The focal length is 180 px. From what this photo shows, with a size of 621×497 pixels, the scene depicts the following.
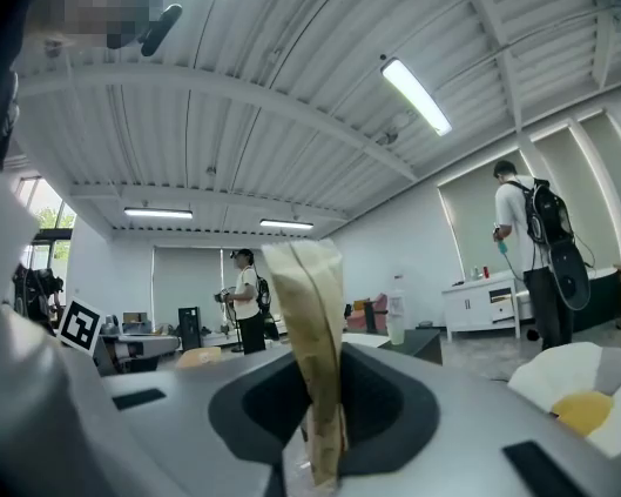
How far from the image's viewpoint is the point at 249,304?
6.901ft

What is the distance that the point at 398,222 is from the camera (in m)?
3.424

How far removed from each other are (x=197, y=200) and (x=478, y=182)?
4830 millimetres

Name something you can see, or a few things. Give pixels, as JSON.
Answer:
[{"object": "flat tan paper packet", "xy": [311, 340]}]

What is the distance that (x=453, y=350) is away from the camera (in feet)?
5.387

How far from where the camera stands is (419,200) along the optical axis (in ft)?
9.960

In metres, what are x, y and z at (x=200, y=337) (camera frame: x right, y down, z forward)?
(-2.338, 1.825, 3.177)

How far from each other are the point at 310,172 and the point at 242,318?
243.7 centimetres

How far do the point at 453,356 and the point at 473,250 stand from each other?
5.807 feet

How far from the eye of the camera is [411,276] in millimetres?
3110

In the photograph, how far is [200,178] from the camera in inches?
101.85

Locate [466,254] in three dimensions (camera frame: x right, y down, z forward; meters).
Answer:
(2.608, 0.082, 2.309)

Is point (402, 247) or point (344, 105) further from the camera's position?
point (402, 247)

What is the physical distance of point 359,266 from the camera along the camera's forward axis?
426.7 centimetres

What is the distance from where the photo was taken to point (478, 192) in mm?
2150

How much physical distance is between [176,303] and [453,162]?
6919 mm

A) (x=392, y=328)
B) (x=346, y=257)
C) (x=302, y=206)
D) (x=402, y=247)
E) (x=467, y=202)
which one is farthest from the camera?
(x=346, y=257)

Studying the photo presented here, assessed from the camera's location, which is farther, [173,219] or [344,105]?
[173,219]
